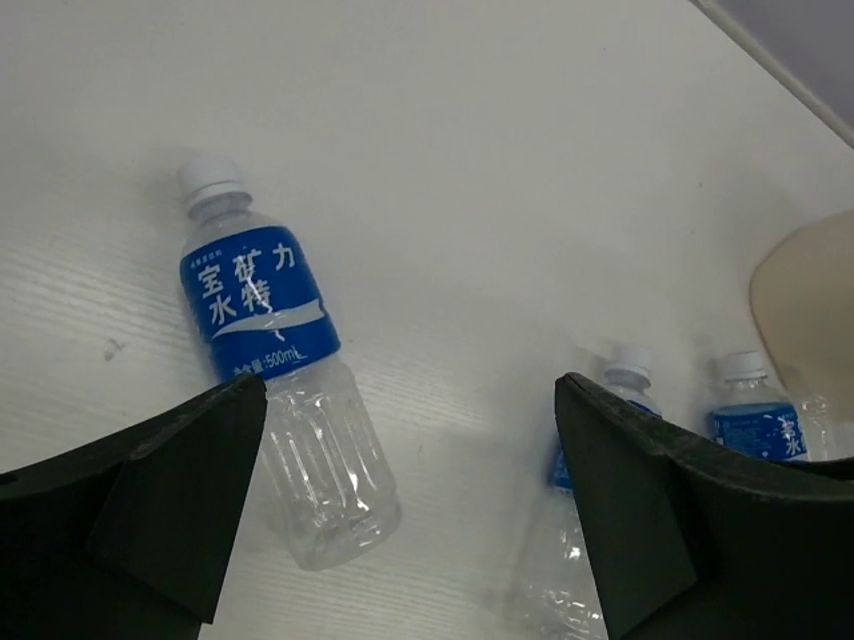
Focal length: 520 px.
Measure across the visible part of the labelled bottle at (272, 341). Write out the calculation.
True size ~ 23.3 cm
Edge pixels: (198, 159), (358, 554)
Apparent size = sqrt((358 - 198)**2 + (554 - 159)**2) = 426 px
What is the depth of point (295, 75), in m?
0.325
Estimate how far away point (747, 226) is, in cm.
53.1
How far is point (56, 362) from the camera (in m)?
0.249
